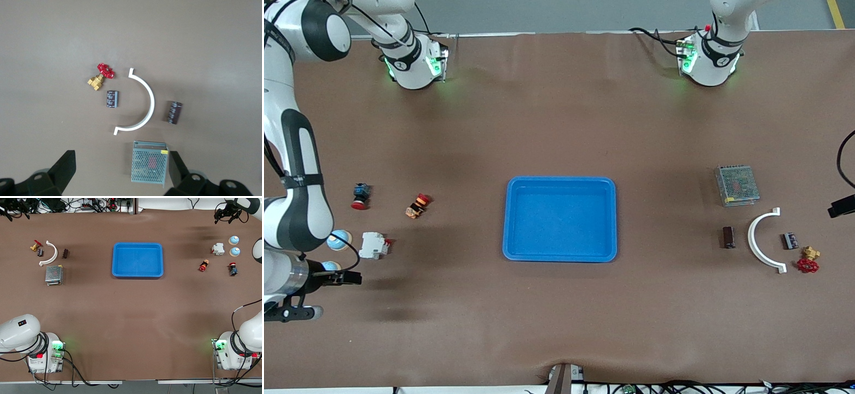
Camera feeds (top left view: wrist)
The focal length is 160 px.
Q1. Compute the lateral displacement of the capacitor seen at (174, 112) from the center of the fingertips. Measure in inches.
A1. 5.0 to the right

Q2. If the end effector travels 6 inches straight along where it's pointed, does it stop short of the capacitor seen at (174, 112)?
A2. yes

